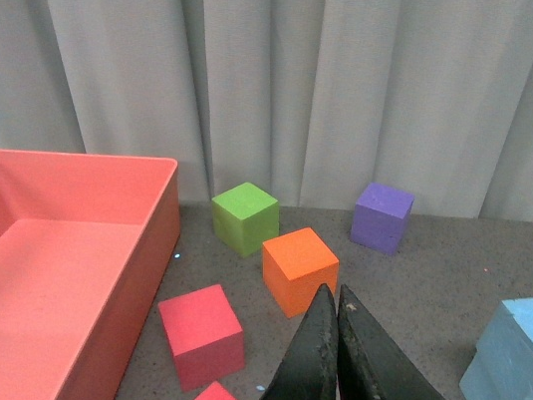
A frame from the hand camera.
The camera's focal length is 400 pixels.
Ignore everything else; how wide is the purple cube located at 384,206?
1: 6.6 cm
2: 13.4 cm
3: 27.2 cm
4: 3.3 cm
1
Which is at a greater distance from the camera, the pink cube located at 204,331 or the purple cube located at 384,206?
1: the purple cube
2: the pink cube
1
